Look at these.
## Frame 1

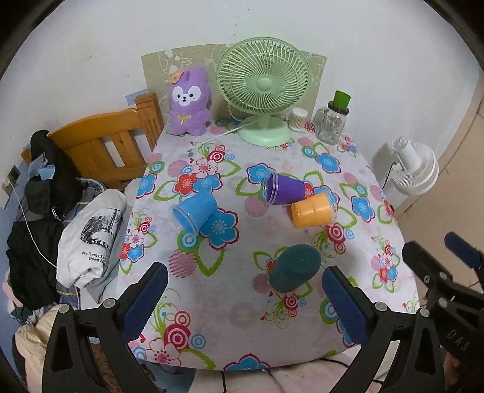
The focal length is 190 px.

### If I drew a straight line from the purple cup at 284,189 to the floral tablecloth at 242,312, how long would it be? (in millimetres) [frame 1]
252

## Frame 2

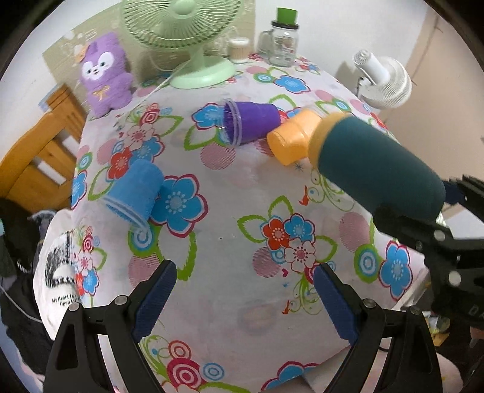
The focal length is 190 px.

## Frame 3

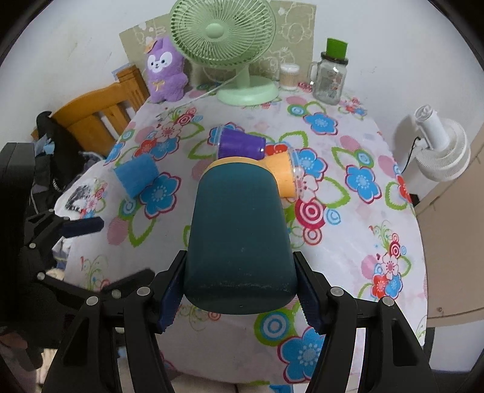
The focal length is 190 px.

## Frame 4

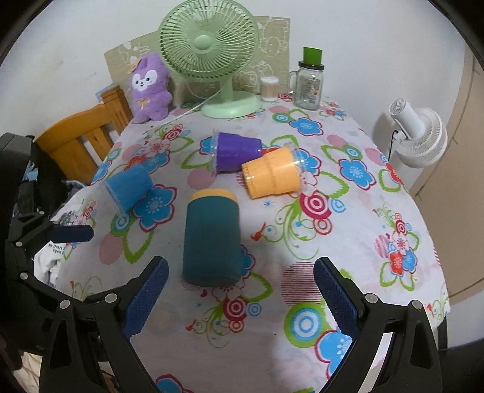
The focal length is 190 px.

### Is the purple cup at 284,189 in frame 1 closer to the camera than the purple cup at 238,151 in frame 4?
nope

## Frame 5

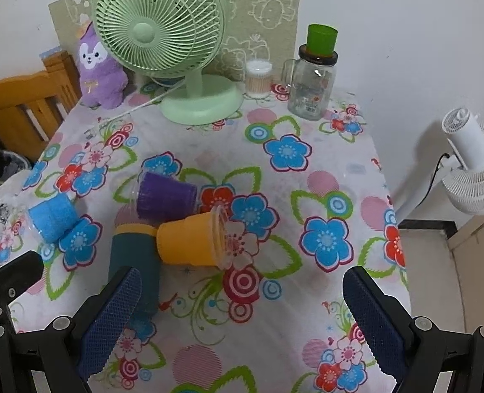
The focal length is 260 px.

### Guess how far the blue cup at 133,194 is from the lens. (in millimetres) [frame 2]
189

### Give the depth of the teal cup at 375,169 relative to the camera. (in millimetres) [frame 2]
92

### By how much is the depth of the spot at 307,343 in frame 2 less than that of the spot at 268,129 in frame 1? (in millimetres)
376

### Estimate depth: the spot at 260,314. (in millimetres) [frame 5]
293

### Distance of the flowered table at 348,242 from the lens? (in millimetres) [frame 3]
243

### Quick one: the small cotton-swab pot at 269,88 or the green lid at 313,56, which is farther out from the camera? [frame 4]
small cotton-swab pot

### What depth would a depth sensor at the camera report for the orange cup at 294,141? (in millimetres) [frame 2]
224

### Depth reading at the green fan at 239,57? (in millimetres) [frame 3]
292

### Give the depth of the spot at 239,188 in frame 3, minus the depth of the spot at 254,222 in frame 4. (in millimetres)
-143

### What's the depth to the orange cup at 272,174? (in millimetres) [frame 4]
241

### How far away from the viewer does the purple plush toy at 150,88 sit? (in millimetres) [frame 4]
410

